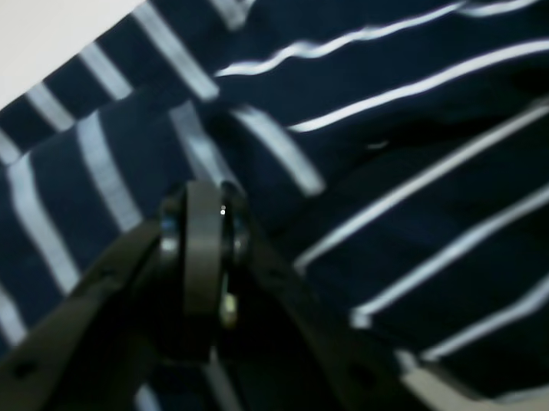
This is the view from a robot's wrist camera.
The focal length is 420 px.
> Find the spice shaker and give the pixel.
I don't see a spice shaker.
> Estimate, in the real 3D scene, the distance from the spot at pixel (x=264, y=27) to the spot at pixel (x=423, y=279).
~4.8 in
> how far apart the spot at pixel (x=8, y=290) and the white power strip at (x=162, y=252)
I can't see the white power strip here.
